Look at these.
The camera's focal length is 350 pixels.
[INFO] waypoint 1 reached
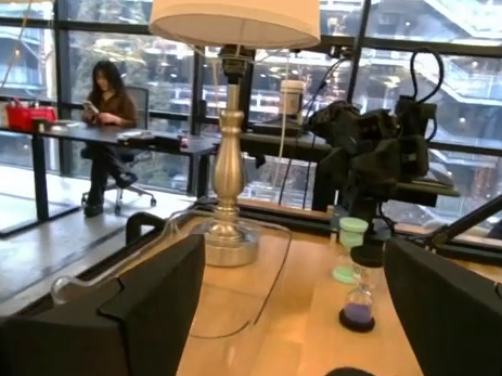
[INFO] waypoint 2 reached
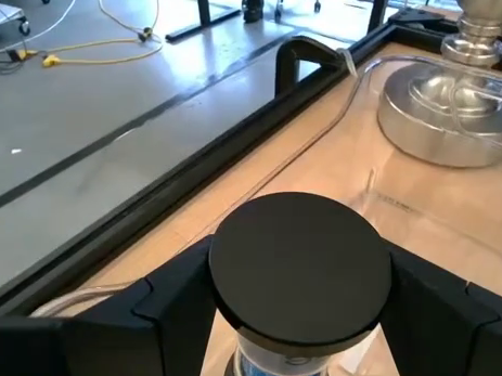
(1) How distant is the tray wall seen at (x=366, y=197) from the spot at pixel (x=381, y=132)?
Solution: 0.3 ft
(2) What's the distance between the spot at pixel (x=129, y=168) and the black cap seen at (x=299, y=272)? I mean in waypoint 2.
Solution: 5.3 ft
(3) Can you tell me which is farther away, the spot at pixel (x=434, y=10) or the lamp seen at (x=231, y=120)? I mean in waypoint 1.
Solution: the spot at pixel (x=434, y=10)
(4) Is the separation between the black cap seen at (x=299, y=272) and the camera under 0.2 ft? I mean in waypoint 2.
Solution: no
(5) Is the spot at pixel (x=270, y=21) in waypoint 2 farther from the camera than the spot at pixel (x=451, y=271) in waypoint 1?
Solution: yes
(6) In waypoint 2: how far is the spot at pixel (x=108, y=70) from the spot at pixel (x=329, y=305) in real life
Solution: 8.2 ft
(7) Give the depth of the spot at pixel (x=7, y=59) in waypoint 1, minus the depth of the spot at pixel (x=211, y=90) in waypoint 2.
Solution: 5.4 ft
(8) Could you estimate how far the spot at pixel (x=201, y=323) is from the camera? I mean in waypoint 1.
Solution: 1.4 ft
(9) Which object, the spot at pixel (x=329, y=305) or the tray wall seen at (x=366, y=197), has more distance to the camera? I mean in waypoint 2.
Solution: the tray wall seen at (x=366, y=197)
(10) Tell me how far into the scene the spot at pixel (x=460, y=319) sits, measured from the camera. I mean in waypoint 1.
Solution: 0.2 ft
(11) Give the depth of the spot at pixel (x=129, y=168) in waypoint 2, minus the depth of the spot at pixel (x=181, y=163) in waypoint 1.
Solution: -6.6 ft
